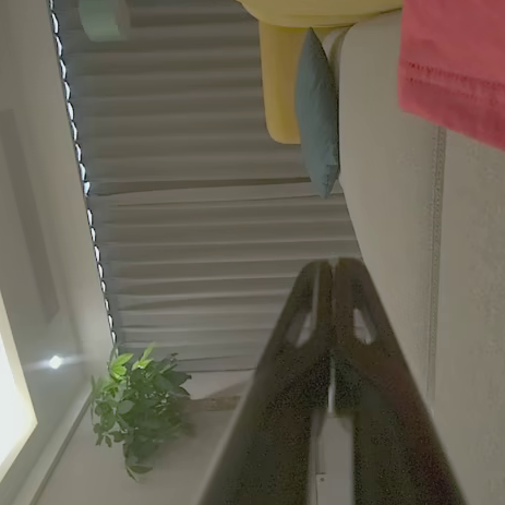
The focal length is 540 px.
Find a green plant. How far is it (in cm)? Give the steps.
Pixel: (137, 409)
Endpoints: (97, 444), (177, 369)
Span in the image = sqrt((177 - 97)^2 + (444 - 369)^2) = 110 px
Actual span: about 76.1 cm
Distance from the camera = focal length * actual span / span in the image = 540 * 76.1 / 110 = 373.6 cm
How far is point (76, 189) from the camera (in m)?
3.832
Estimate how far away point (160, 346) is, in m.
4.460
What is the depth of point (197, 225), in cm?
410.7
